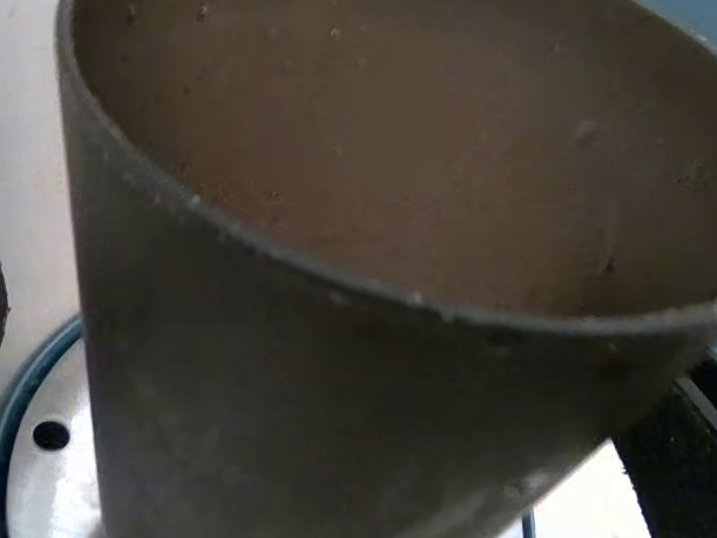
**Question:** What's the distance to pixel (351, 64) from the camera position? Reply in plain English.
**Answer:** The distance from the camera to pixel (351, 64) is 12.1 cm.

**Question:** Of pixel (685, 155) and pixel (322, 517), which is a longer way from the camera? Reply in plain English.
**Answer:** Of pixel (685, 155) and pixel (322, 517), the one sitting further away is pixel (685, 155).

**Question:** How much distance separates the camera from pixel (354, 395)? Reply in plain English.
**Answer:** The distance from the camera to pixel (354, 395) comes out to 6.5 cm.

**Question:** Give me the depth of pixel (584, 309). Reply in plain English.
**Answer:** The depth at pixel (584, 309) is 11.4 cm.

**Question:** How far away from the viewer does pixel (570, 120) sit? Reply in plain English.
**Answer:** In this image, the depth of pixel (570, 120) is roughly 11.5 cm.

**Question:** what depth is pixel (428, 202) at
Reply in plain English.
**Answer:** Looking through the camera, pixel (428, 202) is about 13.1 cm away.

